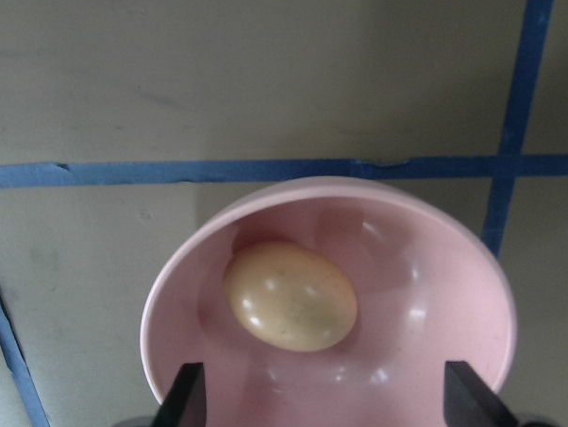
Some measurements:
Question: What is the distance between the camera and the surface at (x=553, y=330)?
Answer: roughly 22.2 cm

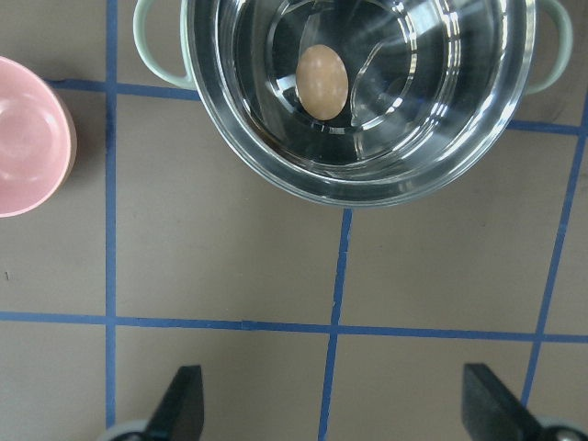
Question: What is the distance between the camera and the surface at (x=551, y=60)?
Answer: roughly 43.0 cm

